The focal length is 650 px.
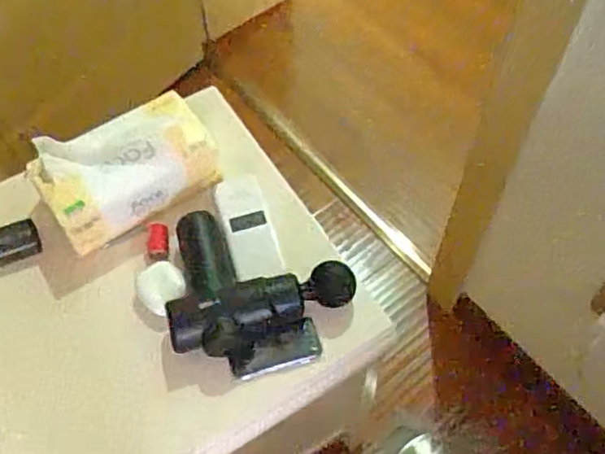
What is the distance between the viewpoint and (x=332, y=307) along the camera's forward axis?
2.034 feet

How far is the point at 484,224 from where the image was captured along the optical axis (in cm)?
110.0

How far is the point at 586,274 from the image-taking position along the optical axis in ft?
3.351

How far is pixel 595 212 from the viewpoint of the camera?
0.995m

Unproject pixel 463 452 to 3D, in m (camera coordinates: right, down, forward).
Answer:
(0.258, 0.360, 1.033)

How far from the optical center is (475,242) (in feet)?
3.638

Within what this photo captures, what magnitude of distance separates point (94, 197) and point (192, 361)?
190 mm

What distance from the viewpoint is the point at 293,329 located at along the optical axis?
60.7 cm

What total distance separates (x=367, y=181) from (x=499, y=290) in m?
0.428

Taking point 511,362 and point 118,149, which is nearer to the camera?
point 118,149

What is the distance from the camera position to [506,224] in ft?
3.526

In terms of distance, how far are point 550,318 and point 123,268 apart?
71.9cm

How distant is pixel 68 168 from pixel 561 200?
747 mm

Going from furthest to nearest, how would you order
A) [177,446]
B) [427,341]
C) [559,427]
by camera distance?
[427,341], [559,427], [177,446]

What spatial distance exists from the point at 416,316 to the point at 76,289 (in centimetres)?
68.9

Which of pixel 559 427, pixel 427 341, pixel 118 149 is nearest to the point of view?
pixel 118 149

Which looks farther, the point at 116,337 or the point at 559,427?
the point at 559,427

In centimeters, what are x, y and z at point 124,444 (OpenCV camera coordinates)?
(-16.1, 19.6, 58.4)

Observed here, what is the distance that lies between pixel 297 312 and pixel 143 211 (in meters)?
0.193

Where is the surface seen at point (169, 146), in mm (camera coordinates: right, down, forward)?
(-135, -81, 655)

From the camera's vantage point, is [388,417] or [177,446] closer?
[177,446]

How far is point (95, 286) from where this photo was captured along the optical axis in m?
0.647

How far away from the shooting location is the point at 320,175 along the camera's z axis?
4.401 ft
